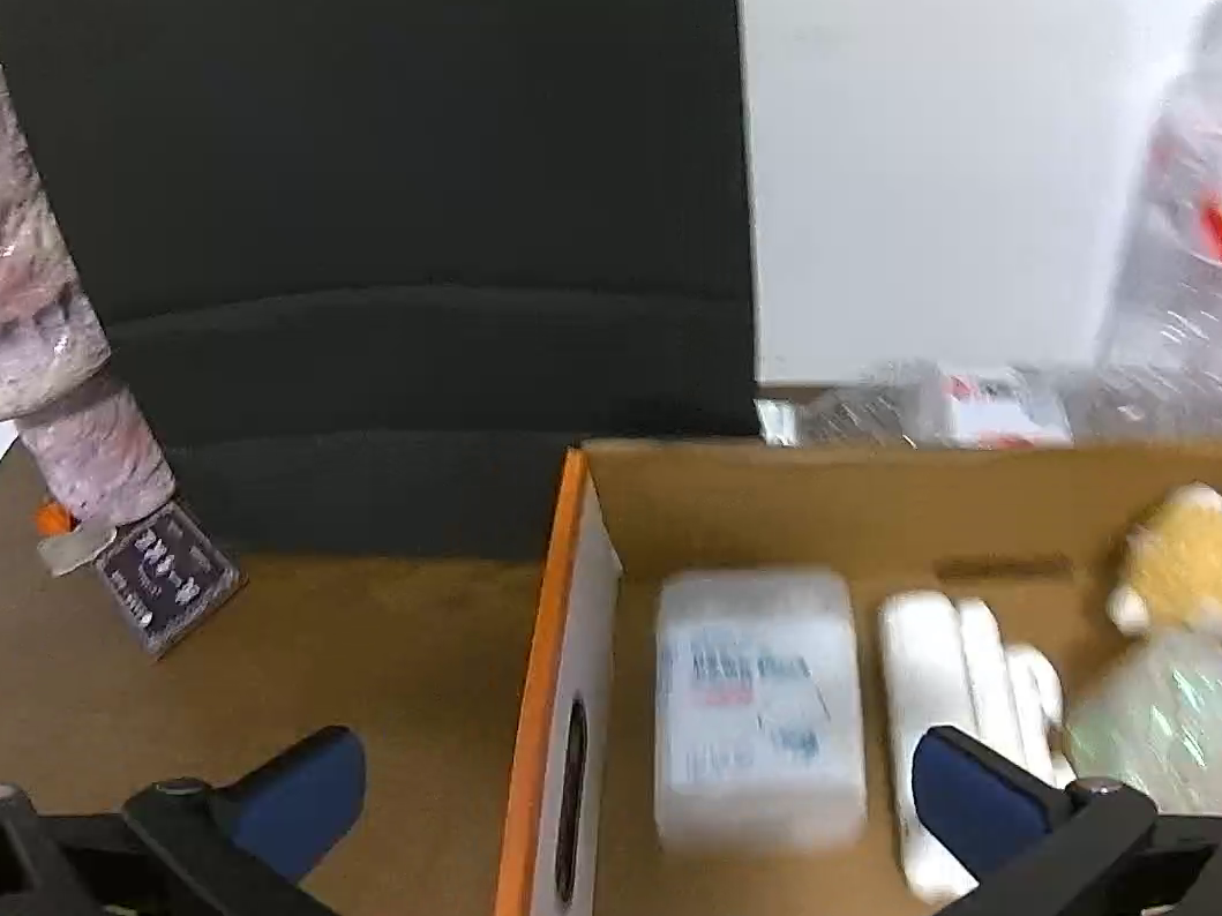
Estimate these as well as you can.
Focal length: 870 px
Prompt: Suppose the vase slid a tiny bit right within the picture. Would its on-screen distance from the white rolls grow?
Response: No.

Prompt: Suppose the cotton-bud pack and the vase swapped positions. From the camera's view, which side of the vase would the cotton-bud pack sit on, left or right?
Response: Left.

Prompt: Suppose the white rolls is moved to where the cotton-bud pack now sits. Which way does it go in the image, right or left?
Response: Left.

